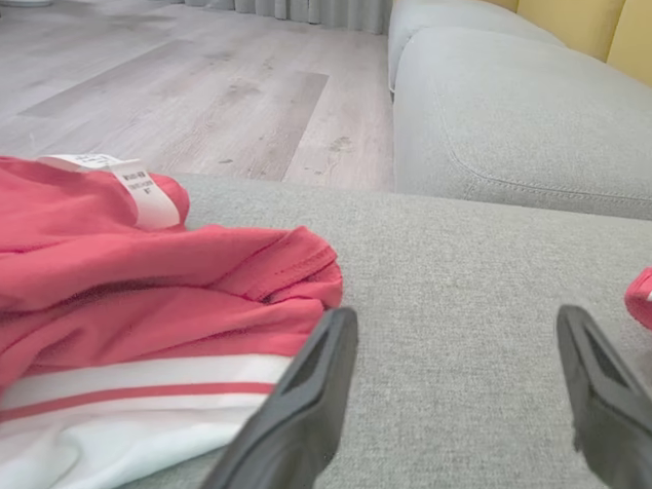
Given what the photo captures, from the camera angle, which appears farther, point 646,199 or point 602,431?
point 646,199

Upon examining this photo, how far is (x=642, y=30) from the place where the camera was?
1.202m

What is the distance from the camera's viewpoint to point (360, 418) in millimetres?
176

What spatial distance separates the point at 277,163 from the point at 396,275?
3.737 feet

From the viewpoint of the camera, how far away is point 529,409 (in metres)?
0.175

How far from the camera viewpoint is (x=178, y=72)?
2054 millimetres

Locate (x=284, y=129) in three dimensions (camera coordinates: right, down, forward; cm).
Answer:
(-11.0, -33.8, 160.0)

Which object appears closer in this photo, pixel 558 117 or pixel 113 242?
pixel 113 242

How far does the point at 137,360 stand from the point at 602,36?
1669 mm

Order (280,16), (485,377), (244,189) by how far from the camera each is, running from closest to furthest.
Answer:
(485,377) → (244,189) → (280,16)

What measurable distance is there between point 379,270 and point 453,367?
0.078 metres

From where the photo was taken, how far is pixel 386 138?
159.8 centimetres

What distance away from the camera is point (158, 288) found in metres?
0.182

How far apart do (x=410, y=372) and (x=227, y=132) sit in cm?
144.4

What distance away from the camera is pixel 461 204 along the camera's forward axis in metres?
0.358

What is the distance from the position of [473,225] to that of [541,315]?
0.107 m

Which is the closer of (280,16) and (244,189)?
(244,189)

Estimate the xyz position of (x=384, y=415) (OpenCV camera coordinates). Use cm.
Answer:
(2.0, 6.1, 17.6)

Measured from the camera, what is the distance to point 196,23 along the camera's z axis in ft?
9.714

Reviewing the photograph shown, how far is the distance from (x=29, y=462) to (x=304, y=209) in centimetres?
21.0

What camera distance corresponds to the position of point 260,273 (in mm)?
194

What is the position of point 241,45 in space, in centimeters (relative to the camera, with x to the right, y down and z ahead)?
(-37.3, -93.4, 261.0)

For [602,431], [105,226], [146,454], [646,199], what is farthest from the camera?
[646,199]
